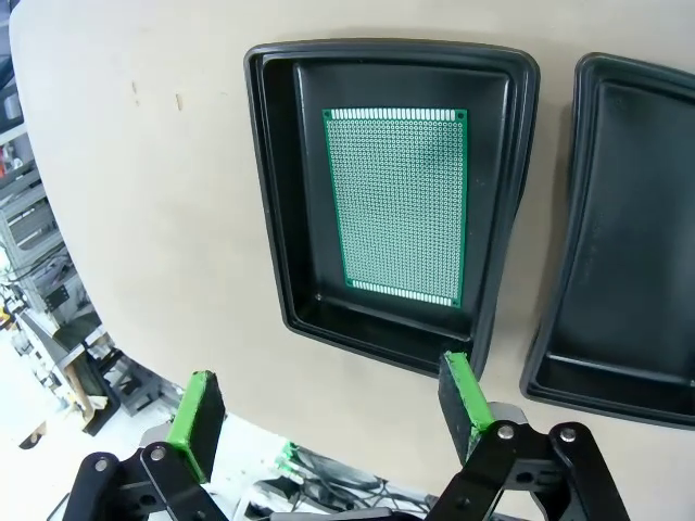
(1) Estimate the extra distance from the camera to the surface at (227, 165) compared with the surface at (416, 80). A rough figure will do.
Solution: roughly 0.09m
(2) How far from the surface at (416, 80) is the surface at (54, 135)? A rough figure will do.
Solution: roughly 0.43m
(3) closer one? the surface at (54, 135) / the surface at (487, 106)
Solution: the surface at (487, 106)
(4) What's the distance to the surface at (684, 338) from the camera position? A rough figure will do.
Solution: roughly 0.17m
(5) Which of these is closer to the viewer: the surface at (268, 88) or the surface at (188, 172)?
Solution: the surface at (268, 88)
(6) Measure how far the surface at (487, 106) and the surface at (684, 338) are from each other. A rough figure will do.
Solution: roughly 0.18m
